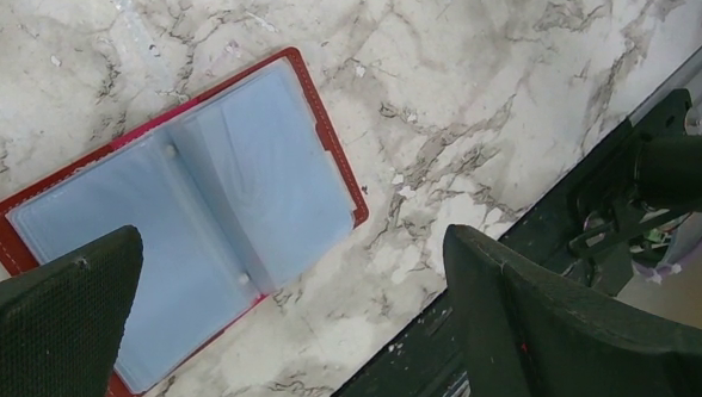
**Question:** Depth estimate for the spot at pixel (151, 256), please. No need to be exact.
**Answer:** About 0.22 m.

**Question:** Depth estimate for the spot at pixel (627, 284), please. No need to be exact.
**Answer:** About 0.47 m.

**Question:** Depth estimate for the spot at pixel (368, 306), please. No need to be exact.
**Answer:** About 0.31 m.

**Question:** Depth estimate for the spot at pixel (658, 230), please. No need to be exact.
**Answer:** About 0.48 m.

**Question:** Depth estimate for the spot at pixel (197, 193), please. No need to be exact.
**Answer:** About 0.23 m.

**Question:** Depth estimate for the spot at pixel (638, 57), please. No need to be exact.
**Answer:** About 0.46 m.

